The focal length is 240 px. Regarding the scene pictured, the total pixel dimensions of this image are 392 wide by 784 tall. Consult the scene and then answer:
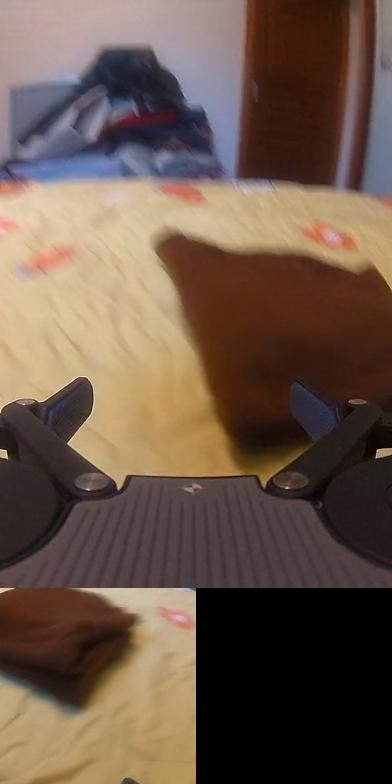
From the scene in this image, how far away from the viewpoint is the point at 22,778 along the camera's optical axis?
167mm

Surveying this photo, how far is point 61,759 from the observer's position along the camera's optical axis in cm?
18.9

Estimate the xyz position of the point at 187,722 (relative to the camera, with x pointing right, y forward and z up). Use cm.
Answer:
(10.4, 25.8, -3.8)

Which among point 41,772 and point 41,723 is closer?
point 41,772

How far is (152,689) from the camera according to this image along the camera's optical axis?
0.286 meters

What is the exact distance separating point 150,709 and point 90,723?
0.074 metres

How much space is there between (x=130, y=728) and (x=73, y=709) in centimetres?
5.9

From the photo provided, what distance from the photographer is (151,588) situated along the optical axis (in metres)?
0.630

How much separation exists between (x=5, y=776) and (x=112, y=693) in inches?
5.78

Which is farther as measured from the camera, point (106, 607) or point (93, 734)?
point (106, 607)

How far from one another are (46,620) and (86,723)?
14.6 centimetres

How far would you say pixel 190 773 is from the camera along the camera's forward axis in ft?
0.684

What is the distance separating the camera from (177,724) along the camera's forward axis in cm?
25.3

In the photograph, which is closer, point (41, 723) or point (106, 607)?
point (41, 723)

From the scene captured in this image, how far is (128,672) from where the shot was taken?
11.83 inches

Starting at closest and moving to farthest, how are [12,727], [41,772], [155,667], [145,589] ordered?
[41,772] < [12,727] < [155,667] < [145,589]

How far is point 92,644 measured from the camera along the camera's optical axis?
282mm

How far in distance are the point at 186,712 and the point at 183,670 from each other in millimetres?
88

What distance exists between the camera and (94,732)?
21.9 centimetres

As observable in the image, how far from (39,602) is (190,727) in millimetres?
273

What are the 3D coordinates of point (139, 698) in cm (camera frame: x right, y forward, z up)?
(4.7, 26.9, -1.3)

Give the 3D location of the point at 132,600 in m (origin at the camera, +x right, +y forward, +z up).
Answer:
(0.084, 0.514, 0.192)

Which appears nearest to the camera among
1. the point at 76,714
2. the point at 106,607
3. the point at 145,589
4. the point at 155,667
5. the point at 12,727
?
the point at 12,727
